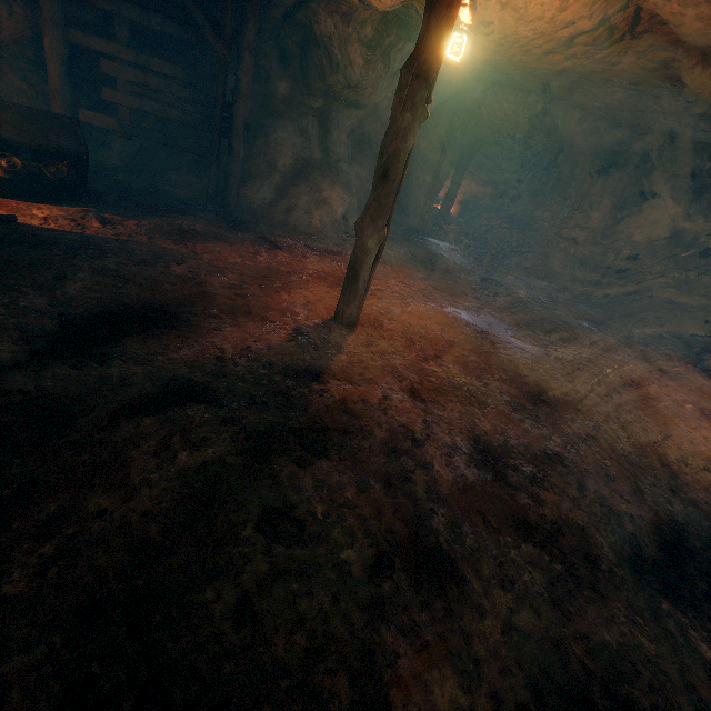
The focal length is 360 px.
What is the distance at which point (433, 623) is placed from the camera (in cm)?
208

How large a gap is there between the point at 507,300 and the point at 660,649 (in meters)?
7.37

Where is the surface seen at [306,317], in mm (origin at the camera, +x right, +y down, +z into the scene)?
(-714, -553, 5133)

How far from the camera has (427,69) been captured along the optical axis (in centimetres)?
377

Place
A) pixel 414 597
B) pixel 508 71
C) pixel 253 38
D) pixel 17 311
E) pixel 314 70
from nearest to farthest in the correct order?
pixel 414 597, pixel 17 311, pixel 253 38, pixel 508 71, pixel 314 70

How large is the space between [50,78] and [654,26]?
10969 millimetres

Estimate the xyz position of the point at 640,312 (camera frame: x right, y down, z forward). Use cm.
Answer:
(987, -148, 1231)

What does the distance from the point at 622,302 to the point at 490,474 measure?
13.0m

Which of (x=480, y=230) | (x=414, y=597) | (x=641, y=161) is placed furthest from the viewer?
(x=480, y=230)

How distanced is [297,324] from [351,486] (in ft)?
8.91

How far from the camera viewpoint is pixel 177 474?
2285mm

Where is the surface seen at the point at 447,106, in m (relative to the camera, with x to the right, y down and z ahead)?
(3.16, -8.61, 12.27)

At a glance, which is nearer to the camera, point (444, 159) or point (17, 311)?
point (17, 311)

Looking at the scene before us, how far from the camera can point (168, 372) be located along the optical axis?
10.8 feet

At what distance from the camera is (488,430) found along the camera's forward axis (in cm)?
400

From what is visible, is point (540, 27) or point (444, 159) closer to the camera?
point (540, 27)

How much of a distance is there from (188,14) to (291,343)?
7703 mm

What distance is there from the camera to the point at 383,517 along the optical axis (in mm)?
2533

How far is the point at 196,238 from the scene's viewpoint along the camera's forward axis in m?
6.53

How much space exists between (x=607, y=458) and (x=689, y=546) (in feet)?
3.40

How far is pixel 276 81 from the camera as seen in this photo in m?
9.16

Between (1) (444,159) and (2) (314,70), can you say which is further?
(1) (444,159)

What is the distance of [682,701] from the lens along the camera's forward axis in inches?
85.2
